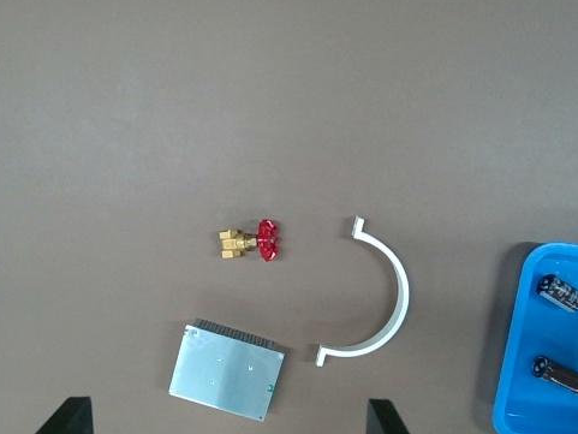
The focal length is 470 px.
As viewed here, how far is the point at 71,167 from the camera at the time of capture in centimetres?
59.6

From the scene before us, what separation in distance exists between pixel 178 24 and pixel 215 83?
0.085m

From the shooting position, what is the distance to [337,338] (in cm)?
61.5

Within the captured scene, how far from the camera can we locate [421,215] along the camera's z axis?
23.83 inches

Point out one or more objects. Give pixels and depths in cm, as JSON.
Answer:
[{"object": "capacitor", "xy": [561, 375], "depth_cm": 59.6}]

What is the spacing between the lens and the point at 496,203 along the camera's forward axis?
1.987 feet

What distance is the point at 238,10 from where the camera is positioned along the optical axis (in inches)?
23.04

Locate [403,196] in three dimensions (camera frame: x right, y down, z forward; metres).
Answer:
(0.144, -0.025, 0.604)

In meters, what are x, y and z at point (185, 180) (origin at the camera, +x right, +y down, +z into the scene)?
(-0.134, -0.046, 0.599)

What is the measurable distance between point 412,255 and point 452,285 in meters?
0.065

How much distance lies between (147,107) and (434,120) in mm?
361

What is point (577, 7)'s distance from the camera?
591mm

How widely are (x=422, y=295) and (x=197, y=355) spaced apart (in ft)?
0.986

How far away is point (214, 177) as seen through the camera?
59.9 cm

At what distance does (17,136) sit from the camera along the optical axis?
59.2cm
